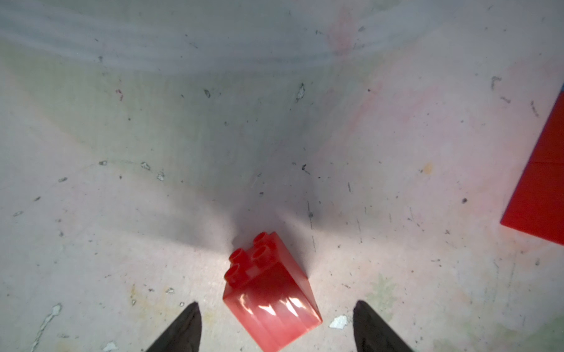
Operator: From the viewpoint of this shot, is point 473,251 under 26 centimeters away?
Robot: yes
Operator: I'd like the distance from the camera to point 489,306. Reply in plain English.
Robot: 14 centimeters.
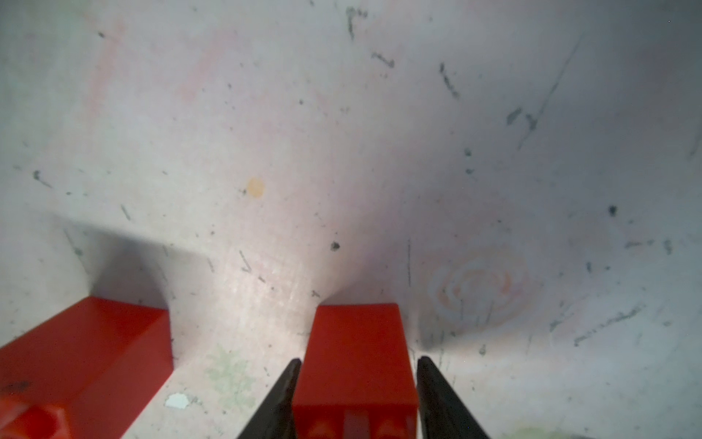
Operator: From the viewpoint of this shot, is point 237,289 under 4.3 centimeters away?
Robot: no
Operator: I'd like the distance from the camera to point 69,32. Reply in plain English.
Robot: 7 centimeters.
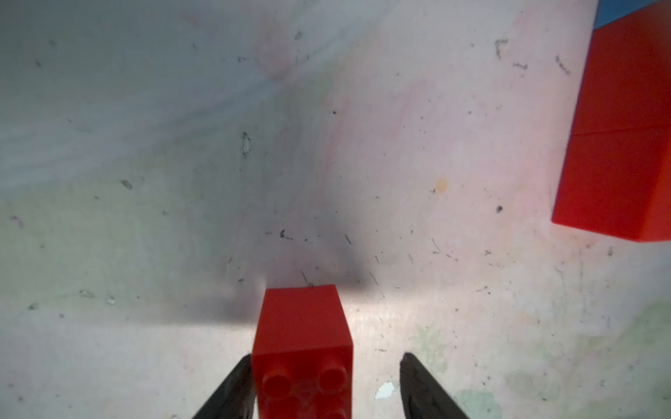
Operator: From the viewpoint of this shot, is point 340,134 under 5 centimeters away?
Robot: no
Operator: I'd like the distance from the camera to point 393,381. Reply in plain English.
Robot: 12 centimeters.
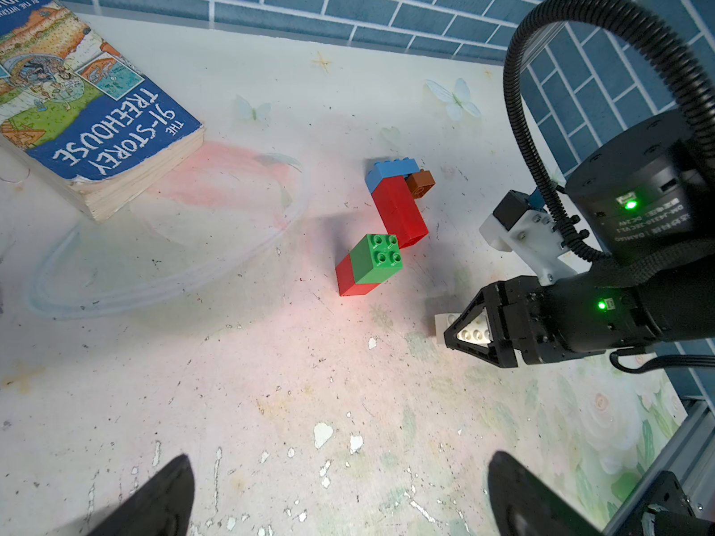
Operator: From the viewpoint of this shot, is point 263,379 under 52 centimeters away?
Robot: yes
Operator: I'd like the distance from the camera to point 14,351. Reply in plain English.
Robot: 20 centimeters.
